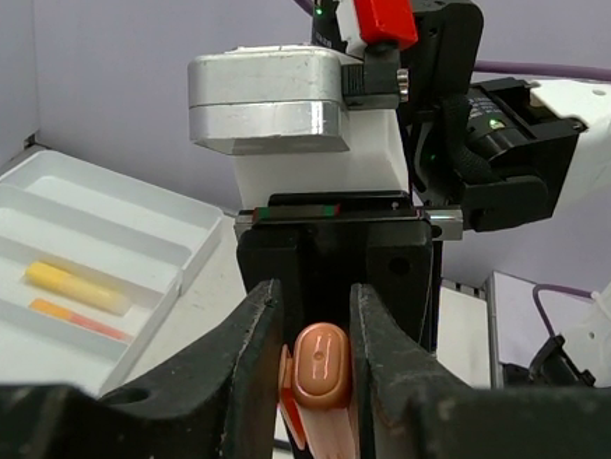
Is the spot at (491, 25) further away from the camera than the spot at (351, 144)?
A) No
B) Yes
B
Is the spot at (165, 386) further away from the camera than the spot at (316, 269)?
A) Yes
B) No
B
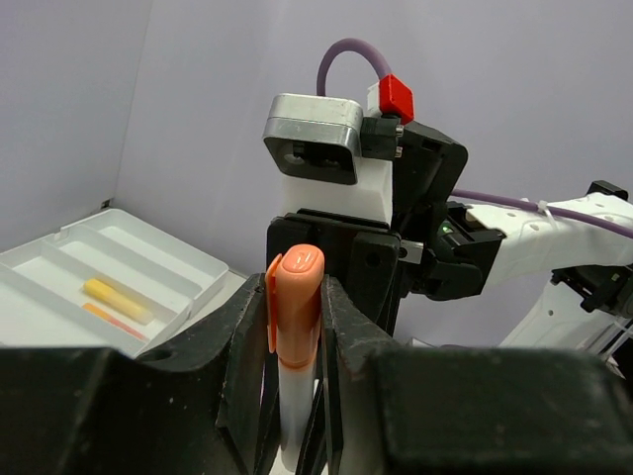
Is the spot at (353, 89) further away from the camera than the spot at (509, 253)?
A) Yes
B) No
A
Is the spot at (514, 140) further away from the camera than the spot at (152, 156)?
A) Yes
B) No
B
